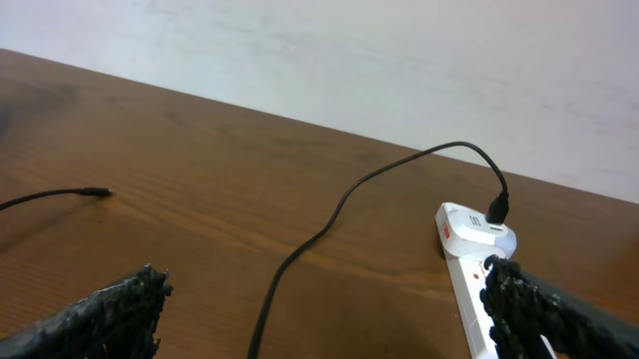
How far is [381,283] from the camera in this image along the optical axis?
0.31 meters

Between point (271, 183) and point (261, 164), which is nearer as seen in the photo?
point (271, 183)

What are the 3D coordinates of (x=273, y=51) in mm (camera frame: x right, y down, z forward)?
(-76, -221, 565)

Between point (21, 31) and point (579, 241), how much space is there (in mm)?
1026

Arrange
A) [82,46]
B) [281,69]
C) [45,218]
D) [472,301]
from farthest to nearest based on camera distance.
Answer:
1. [82,46]
2. [281,69]
3. [45,218]
4. [472,301]

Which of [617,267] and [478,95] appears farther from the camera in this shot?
[478,95]

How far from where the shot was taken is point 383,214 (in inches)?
15.86

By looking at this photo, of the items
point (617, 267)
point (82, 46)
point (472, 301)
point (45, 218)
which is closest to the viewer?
point (472, 301)

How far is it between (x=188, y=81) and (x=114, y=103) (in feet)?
0.44

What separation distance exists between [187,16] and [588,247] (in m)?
0.72

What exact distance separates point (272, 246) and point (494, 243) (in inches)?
8.66

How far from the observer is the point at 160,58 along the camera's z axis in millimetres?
605

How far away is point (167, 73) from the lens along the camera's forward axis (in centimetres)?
61.8

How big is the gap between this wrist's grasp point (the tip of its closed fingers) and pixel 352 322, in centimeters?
19.6

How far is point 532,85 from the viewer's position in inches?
20.60

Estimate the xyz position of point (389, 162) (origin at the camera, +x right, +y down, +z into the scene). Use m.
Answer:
(0.119, -0.026, 0.526)

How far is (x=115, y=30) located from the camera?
23.29 inches

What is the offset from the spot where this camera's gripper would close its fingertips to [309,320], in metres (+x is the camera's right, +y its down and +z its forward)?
(-0.006, 0.082, 0.169)

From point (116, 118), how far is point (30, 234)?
26.2 cm

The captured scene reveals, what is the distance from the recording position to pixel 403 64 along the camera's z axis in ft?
1.77

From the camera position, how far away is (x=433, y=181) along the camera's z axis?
0.49m

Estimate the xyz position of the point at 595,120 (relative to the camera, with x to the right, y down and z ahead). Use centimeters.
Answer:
(46.4, -9.6, 53.3)

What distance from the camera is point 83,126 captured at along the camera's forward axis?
46.9 centimetres

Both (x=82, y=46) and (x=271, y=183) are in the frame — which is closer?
(x=271, y=183)

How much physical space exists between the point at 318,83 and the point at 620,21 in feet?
1.48

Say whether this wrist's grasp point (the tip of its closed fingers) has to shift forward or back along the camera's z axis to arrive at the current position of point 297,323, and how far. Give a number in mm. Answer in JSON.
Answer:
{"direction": "forward", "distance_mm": 165}

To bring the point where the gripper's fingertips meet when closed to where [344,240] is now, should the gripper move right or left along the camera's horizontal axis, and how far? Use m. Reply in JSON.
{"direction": "right", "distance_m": 0.031}
